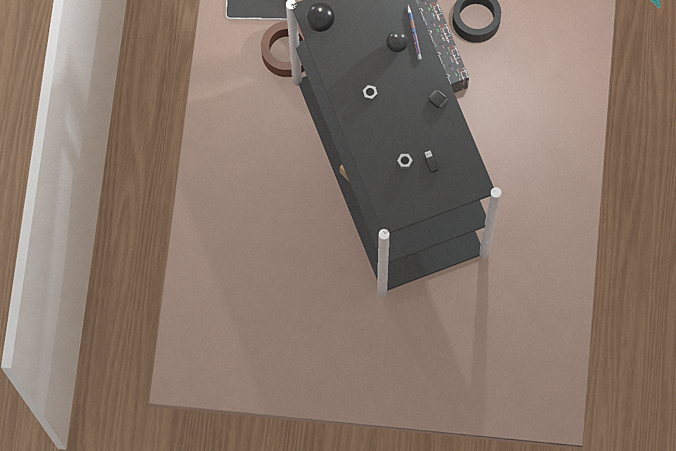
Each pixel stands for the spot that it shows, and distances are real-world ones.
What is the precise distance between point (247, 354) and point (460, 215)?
55.4 centimetres

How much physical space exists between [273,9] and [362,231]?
0.540 metres

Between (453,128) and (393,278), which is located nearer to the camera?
(453,128)

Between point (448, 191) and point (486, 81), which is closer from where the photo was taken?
point (448, 191)

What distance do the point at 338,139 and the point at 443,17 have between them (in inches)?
17.05

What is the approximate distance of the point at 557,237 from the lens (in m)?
4.994

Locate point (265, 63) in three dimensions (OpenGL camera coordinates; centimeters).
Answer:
(-15.8, 35.2, -508.6)

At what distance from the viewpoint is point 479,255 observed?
16.334 feet

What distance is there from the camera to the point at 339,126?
481.5 cm

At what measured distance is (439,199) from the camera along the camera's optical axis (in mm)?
4536

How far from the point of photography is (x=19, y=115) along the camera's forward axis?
18.802 ft

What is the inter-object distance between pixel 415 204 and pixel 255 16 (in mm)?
794

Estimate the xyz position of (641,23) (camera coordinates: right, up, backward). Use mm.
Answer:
(748, 496, -5779)

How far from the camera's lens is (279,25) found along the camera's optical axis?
16.661ft

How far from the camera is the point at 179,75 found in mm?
5755

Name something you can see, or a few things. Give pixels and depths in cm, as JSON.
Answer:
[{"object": "plug", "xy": [438, 99], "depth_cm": 458.1}]

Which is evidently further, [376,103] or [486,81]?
[486,81]

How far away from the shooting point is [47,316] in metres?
5.039
